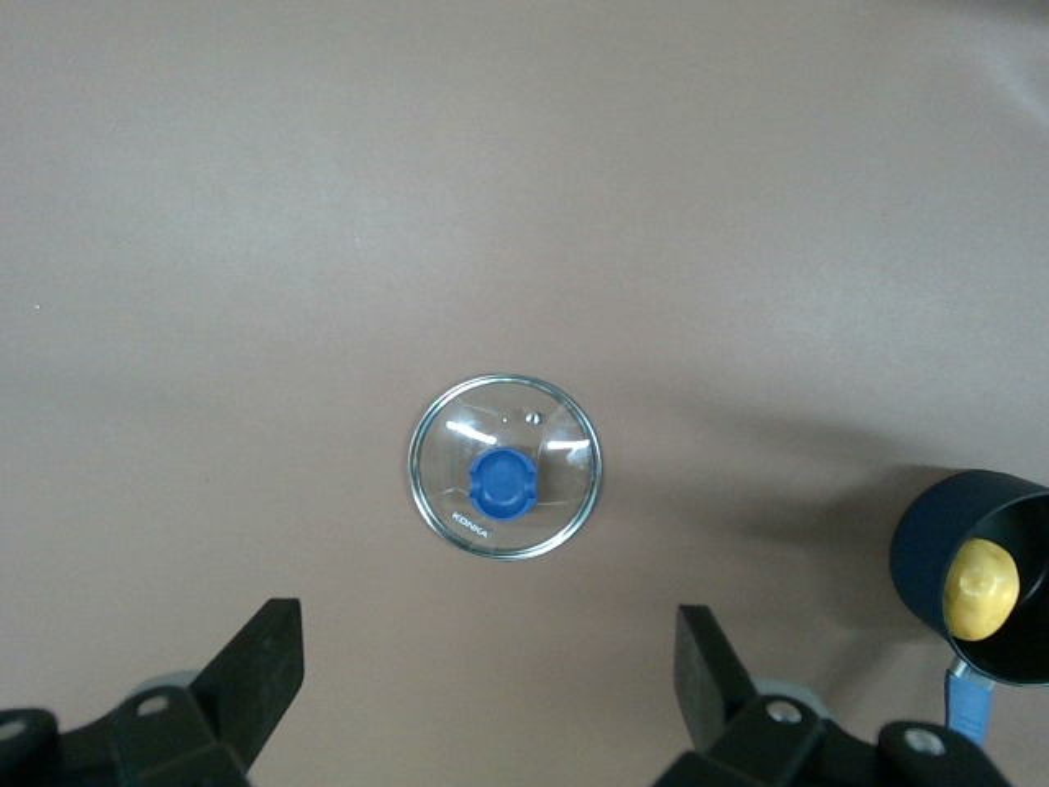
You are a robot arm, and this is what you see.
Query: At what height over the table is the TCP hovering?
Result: 409 mm
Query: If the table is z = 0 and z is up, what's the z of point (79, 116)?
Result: 0 mm
